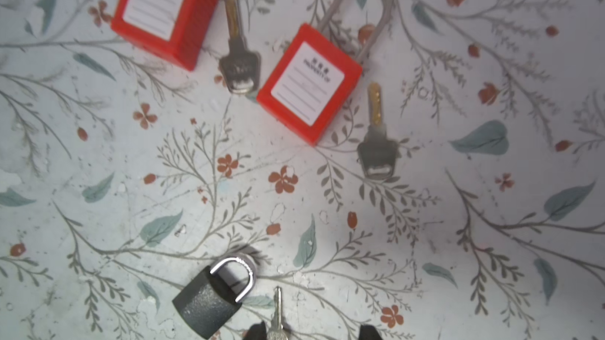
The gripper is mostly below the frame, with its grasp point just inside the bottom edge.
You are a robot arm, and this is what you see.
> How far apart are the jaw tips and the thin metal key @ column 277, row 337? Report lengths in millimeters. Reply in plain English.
78mm.
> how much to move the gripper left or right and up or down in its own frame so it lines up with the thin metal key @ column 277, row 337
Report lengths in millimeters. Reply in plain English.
Shift 22mm left and 61mm down.
